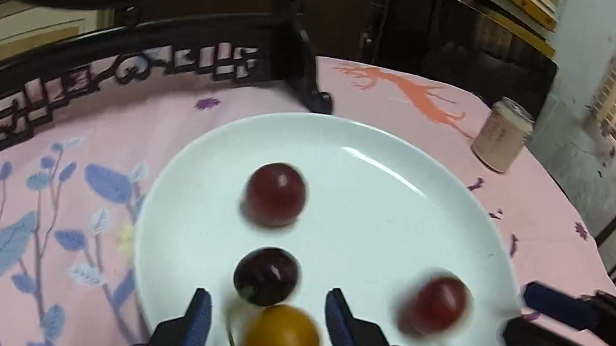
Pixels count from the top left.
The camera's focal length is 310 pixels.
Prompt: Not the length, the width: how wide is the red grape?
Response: 0.038 metres

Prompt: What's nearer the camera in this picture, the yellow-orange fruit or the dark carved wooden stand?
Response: The yellow-orange fruit

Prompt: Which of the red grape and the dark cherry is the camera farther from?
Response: The red grape

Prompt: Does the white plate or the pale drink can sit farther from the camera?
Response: The pale drink can

